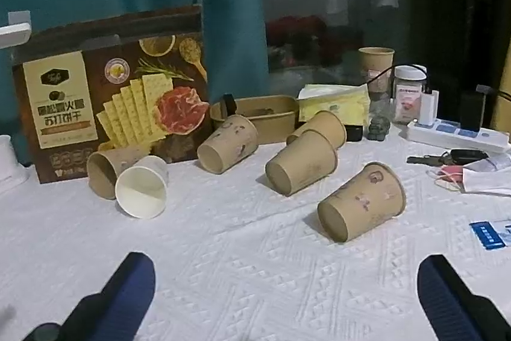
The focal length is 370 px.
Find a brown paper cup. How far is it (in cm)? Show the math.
Position in the image: (373, 197)
Endpoints: (321, 222), (399, 180)
Apparent size = sqrt((399 - 321)^2 + (222 - 180)^2) = 89 px
Physical size ≈ 10.1 cm
Depth = focal length * physical size / apparent size = 370 * 10.1 / 89 = 42.0 cm
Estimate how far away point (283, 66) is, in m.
1.106
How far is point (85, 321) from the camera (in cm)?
7.4
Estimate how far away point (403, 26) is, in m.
1.296
